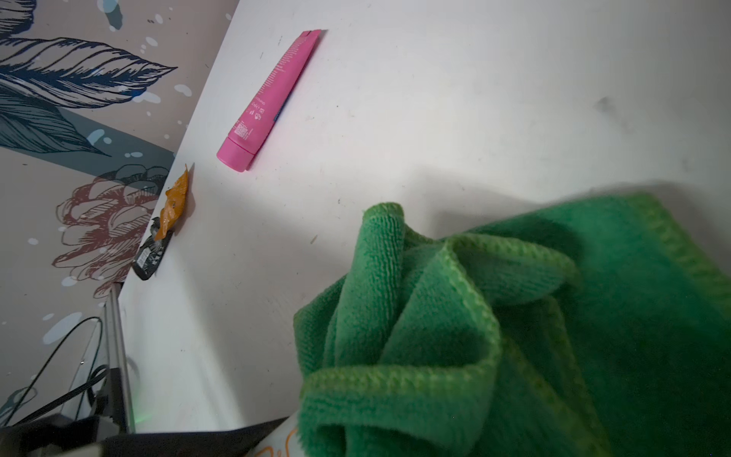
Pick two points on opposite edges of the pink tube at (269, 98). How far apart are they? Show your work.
Physical size ≈ 13.5 cm
Endpoints: (229, 166), (311, 30)
Size in the image = √((311 - 229)² + (166 - 30)²) = 159 px
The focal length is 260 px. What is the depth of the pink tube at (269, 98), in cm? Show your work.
Distance from the camera = focal length · physical size / size in the image = 260 · 13.5 / 159 = 22.1 cm
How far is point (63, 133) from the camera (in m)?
0.42
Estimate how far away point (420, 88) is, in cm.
12.9
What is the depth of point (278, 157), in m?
0.21
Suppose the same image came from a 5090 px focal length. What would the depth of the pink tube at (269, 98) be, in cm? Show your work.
Distance from the camera = focal length · physical size / size in the image = 5090 · 13.5 / 159 = 432.2 cm
